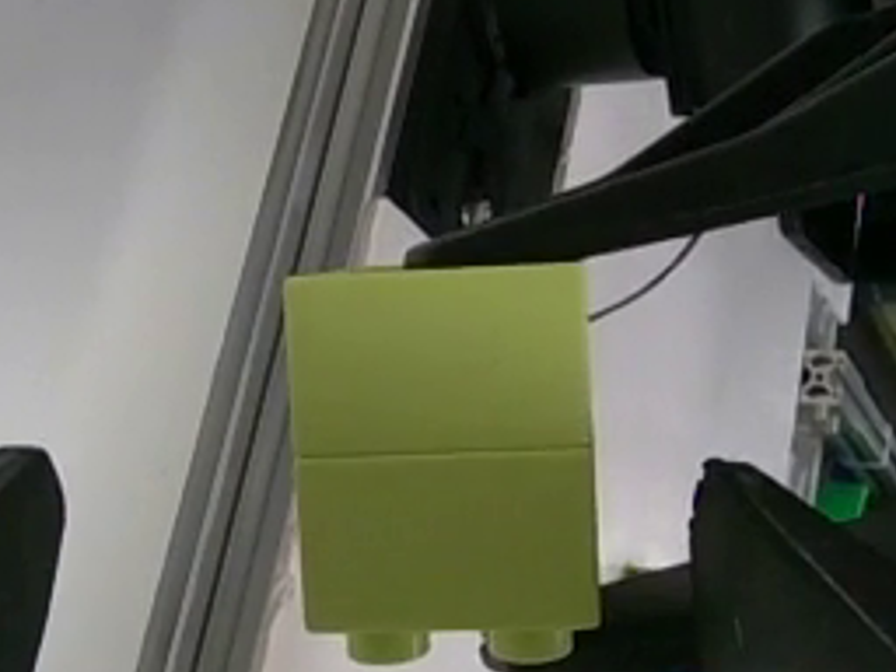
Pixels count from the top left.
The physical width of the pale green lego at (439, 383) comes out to 31 millimetres.
